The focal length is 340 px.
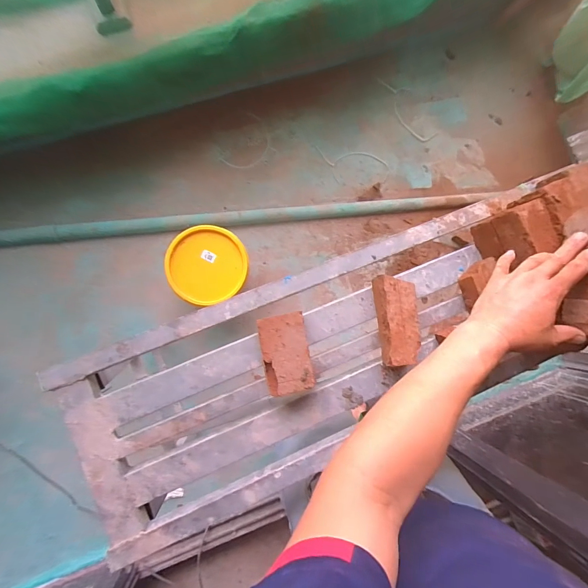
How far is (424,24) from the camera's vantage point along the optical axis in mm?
1333

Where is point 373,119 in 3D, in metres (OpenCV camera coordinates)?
(0.312, -0.687, 1.359)

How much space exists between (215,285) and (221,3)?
0.85 metres

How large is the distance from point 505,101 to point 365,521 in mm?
1740

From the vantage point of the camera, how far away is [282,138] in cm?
135.2

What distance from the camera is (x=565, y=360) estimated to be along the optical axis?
4.413ft

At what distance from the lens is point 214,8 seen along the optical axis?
40.97 inches

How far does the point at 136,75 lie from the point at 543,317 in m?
1.23

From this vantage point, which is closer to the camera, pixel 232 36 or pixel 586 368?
pixel 232 36

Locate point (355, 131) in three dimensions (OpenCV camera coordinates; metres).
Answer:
(0.240, -0.637, 1.352)

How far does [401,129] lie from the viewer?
1377 mm

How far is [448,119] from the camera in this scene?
1458 millimetres

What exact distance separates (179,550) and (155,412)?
88.3 centimetres

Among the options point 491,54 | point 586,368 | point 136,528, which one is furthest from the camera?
point 491,54

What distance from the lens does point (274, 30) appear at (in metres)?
1.09

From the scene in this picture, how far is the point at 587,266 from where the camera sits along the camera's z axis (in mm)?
391

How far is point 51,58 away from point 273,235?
825 millimetres

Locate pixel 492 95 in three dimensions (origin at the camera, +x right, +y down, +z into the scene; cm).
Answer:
(82.8, -83.0, 144.0)

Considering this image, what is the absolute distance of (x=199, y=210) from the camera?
1326mm

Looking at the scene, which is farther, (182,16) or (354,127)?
(354,127)

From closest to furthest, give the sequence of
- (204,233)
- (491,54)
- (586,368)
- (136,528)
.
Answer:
(136,528), (204,233), (586,368), (491,54)

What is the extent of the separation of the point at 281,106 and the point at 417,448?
1442mm

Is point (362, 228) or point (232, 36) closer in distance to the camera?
point (232, 36)
